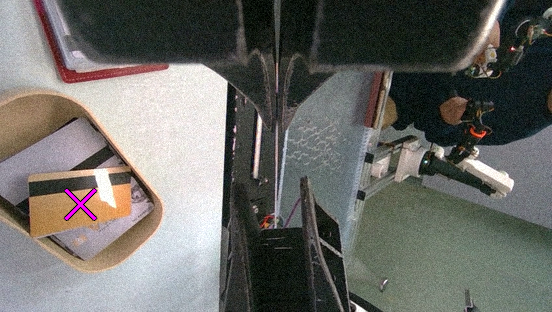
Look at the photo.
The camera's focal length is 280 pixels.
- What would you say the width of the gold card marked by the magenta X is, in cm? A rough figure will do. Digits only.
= 5
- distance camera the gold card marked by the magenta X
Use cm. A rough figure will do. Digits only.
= 26
